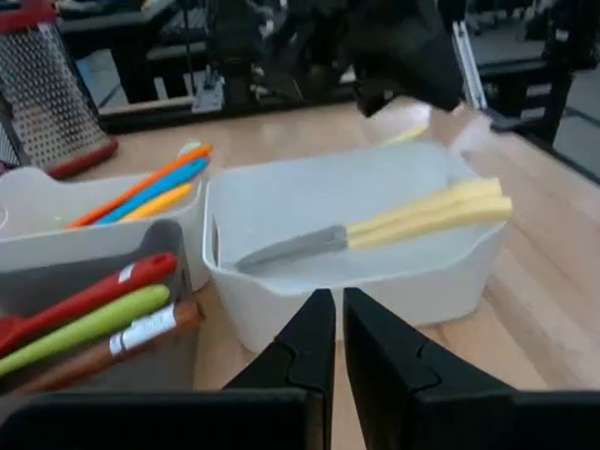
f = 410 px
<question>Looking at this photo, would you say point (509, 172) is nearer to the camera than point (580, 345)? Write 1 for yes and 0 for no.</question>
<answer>0</answer>
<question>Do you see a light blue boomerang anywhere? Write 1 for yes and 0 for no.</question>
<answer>0</answer>
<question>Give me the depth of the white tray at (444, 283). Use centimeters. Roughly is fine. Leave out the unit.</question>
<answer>26</answer>
